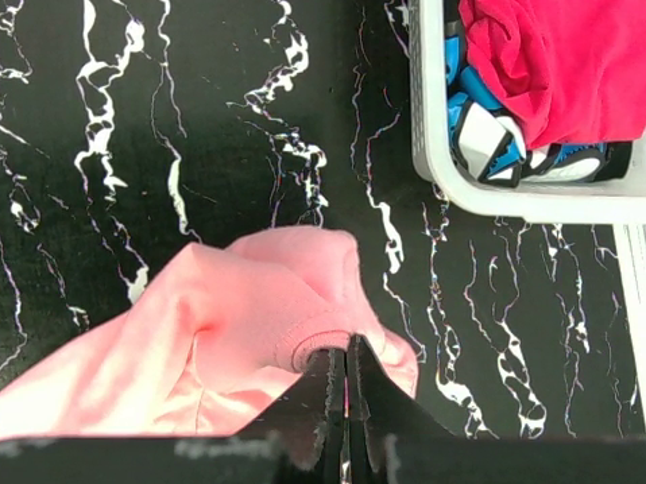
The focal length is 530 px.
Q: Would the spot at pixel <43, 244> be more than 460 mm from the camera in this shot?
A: nope
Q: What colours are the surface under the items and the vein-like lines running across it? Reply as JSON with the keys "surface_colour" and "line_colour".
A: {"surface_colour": "black", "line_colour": "white"}
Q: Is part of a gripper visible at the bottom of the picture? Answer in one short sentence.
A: Yes, a dark gripper is visible at the bottom.
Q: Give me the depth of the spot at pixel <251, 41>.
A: about 372 mm
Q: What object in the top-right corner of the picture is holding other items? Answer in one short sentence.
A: It is a white plastic basket or bin.
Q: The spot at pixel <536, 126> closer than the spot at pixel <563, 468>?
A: nope
